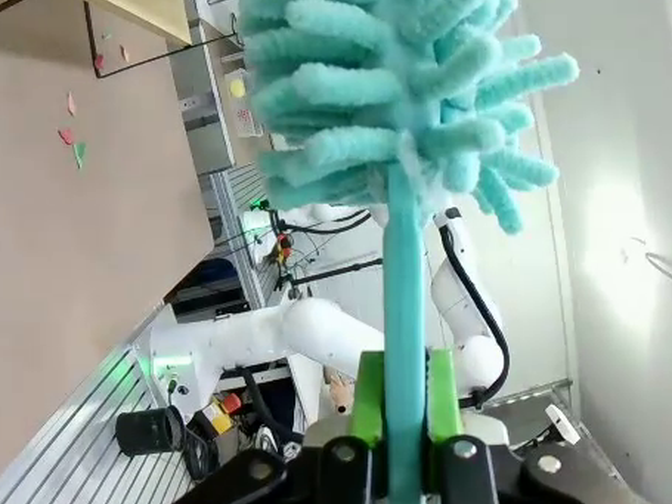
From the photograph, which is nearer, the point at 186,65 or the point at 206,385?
the point at 206,385

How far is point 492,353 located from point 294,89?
37.71 inches

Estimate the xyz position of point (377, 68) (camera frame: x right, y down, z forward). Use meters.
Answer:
(0.009, -0.040, 0.112)

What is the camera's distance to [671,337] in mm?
2380

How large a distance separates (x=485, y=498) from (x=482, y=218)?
12.406ft

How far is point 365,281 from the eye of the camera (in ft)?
12.506

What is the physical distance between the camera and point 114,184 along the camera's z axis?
29.74 inches

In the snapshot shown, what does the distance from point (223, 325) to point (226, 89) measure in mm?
1303

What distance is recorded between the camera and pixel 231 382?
1.207 meters

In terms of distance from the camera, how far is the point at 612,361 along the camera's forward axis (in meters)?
3.197

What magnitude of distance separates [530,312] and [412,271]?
407.4cm

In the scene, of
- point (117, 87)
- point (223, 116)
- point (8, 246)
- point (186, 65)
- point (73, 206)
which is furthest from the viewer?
point (186, 65)

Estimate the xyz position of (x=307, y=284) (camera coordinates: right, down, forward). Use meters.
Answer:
(-0.160, 0.185, 3.040)

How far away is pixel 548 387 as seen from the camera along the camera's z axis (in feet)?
13.304

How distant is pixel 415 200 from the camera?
117 millimetres

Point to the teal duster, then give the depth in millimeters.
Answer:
(369, 34), 107 millimeters

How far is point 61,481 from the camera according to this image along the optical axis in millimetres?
644

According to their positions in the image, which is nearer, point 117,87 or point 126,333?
point 126,333
